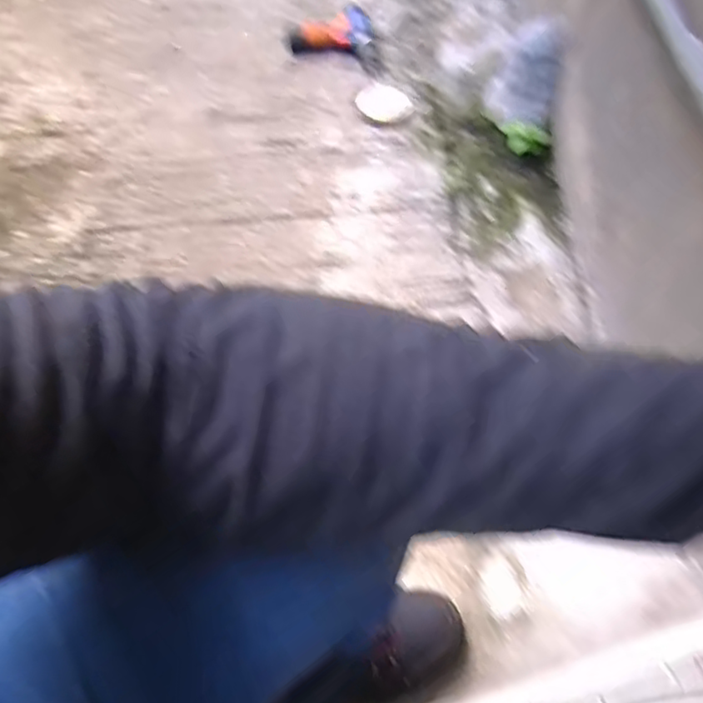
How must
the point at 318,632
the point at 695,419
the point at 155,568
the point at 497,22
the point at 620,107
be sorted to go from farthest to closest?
the point at 497,22 > the point at 620,107 > the point at 318,632 > the point at 155,568 > the point at 695,419

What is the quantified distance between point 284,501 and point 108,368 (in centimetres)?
7.7

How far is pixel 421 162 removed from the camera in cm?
136.5

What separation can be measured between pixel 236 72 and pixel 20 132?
504 millimetres

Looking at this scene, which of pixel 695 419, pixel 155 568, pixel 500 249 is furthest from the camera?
pixel 500 249

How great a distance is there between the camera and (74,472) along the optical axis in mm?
198

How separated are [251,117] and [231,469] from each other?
1378mm

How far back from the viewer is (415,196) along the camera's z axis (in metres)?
1.294

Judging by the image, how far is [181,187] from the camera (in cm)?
136.1

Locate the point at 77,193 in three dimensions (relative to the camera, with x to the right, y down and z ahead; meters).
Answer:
(-0.584, -0.336, 1.389)

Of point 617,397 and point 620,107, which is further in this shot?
point 620,107

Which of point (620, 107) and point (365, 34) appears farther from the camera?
point (365, 34)

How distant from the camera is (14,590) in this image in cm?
30.5

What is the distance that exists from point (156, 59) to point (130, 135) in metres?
0.314

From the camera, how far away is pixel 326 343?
23.5 cm

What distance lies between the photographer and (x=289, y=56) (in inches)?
62.56

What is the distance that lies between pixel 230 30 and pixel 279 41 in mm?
127

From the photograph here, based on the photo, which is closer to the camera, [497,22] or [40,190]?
[40,190]

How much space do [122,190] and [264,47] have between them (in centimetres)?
53.0

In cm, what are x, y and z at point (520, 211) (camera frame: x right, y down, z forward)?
(32.0, -26.5, 123.7)

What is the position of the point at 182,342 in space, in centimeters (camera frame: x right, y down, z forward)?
(-5.9, -0.3, 22.9)

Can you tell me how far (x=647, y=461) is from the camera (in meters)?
0.224

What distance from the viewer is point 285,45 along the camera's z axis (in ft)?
5.190
